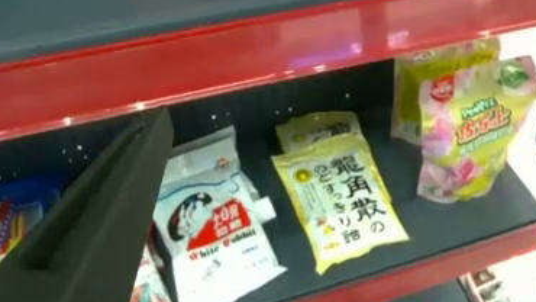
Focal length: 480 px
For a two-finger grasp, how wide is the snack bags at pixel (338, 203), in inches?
5.1 in
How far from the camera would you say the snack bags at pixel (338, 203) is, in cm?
64.4 cm
